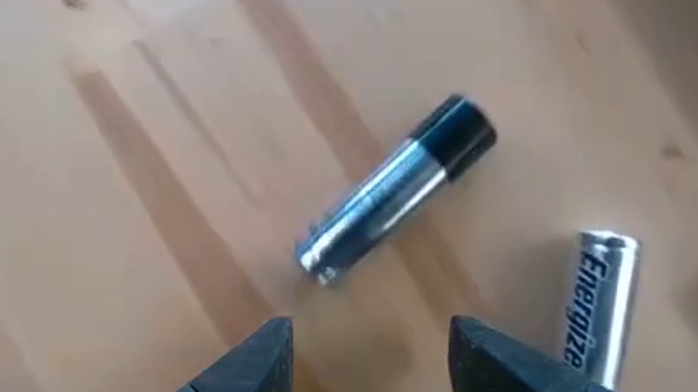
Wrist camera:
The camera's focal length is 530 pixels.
silver battery in view:
1
